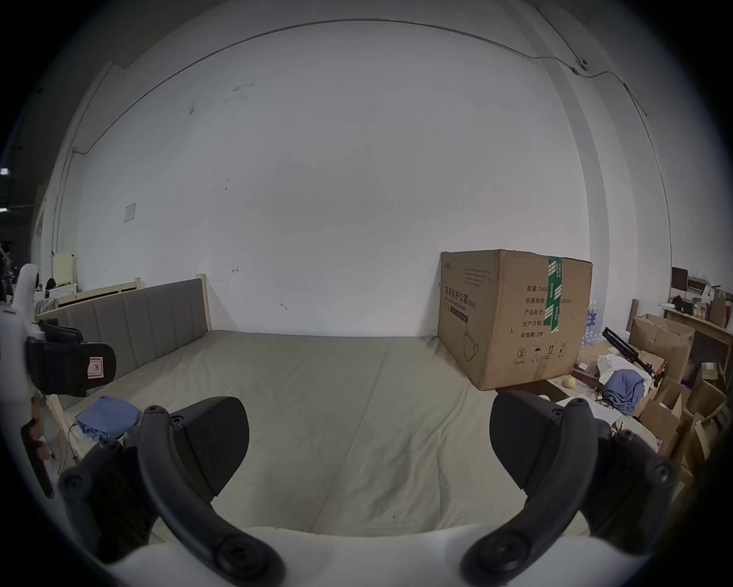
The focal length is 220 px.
> depth from camera for the spot at 365,304
A rough figure will do.
124 centimetres
> depth from camera for the spot at 309,179
A rough figure will do.
112 centimetres
> depth from camera for the spot at 213,167
A rough figure will do.
110 centimetres
> depth from camera for the spot at 336,106
A rough figure will do.
104 centimetres
> depth from camera for the spot at 322,424
A rough figure will do.
52 centimetres
> depth from camera for the spot at 267,175
A rough figure will do.
112 centimetres
> What's the distance from my viewpoint to the spot at 446,119? A rough figure will do.
103 centimetres
